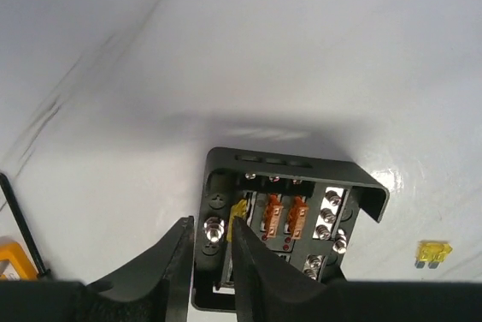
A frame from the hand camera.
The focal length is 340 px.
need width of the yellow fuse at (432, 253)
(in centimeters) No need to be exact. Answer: roughly 2 centimeters
